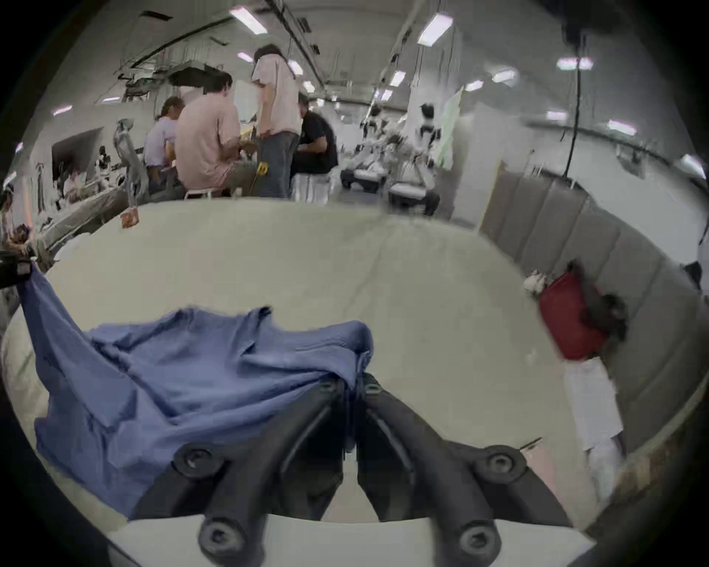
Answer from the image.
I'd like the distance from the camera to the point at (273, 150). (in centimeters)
Somewhere near 112.7 centimeters.

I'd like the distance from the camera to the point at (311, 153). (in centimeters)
Somewhere near 153.2 centimeters.

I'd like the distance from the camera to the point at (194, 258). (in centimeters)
Somewhere near 39.9 centimeters.

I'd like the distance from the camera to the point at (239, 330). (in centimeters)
Somewhere near 24.3 centimeters.

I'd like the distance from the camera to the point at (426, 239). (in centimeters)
Somewhere near 69.2 centimeters.

